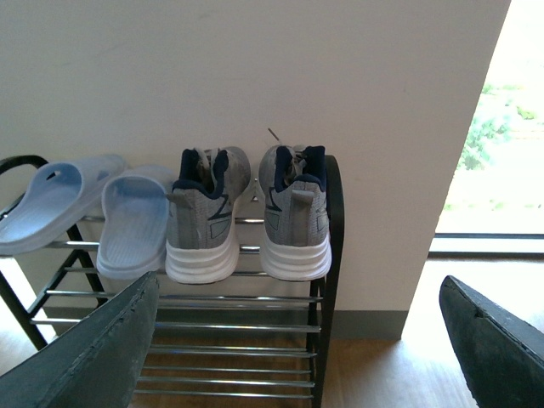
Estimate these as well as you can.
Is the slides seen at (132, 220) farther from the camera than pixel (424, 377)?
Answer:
no
